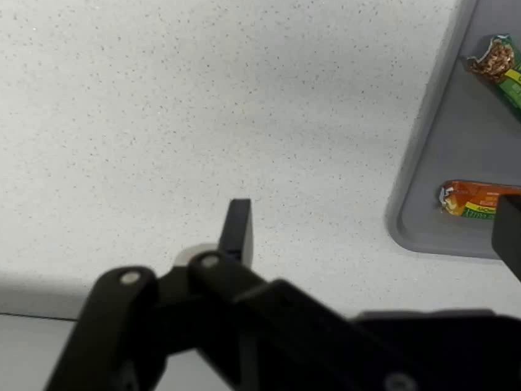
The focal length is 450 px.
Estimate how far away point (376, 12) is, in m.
0.443
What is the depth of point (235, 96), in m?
0.480
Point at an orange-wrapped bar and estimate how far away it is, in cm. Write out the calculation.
Location: (470, 199)
Opposite edges: (487, 219), (491, 182)
Span in pixels = √((491 − 487)² + (219 − 182)²) = 37 px
Actual span ≈ 4.5 cm
Distance = focal length × actual span ÷ span in pixels = 450 × 4.5 ÷ 37 = 54.7 cm
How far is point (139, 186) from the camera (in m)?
0.532
